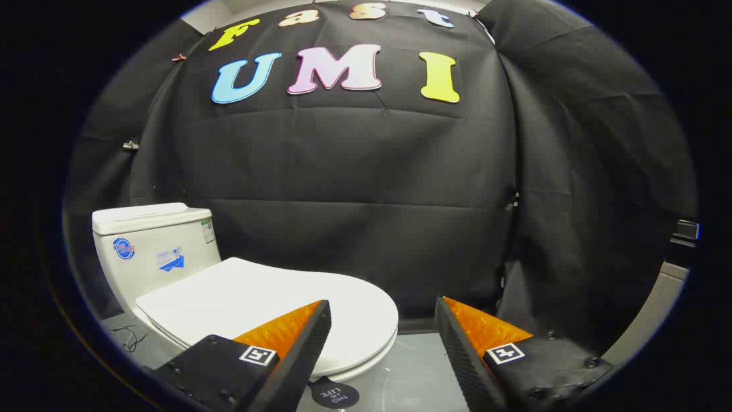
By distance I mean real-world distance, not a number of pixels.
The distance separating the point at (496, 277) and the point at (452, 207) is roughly 42.9 cm.
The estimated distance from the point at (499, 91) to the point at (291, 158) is 92.4 cm.
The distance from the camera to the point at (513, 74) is 64.2 cm.
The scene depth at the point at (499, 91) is 70.2 cm.
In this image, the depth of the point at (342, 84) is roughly 69.8 cm.
